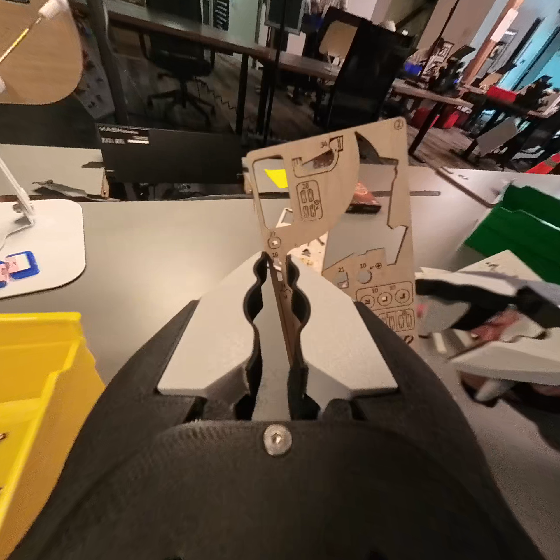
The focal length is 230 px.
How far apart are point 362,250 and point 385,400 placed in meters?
0.39

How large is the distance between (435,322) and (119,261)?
14.00 inches

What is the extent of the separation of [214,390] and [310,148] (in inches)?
5.34

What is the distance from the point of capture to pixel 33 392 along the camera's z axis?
18.1 cm

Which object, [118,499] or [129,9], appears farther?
[129,9]

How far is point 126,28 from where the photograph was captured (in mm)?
1724

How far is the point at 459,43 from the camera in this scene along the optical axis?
4818 millimetres

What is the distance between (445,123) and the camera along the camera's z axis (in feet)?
16.35

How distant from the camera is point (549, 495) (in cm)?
22.3

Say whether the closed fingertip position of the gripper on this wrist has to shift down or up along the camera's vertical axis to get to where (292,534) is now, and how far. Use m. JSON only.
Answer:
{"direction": "down", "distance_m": 0.057}

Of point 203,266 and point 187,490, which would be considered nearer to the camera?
point 187,490

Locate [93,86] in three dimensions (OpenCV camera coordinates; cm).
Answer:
(-128.1, -133.1, 161.6)

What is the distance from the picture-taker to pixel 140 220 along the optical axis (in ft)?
1.14

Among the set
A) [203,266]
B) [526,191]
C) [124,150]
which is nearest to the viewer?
[203,266]

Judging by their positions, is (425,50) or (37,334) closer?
(37,334)

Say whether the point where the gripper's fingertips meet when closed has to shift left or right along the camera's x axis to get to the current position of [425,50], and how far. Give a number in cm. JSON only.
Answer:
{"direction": "right", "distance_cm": 259.6}

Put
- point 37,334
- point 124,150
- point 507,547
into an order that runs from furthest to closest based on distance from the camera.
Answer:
1. point 124,150
2. point 37,334
3. point 507,547

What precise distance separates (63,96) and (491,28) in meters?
8.15

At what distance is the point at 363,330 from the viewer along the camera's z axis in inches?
3.24

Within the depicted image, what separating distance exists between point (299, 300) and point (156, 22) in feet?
7.36

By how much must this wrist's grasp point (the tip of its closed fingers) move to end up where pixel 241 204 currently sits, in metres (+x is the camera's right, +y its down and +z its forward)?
(-0.071, -0.123, 0.279)

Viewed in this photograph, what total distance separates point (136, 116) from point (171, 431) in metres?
2.99

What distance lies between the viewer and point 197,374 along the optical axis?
0.07 m

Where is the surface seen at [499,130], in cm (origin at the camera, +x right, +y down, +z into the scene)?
(303.9, -206.5, 325.3)

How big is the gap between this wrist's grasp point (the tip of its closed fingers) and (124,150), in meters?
0.44

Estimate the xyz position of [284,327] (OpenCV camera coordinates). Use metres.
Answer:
(0.003, 0.032, 0.157)

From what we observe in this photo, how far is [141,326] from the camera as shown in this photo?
0.807 feet
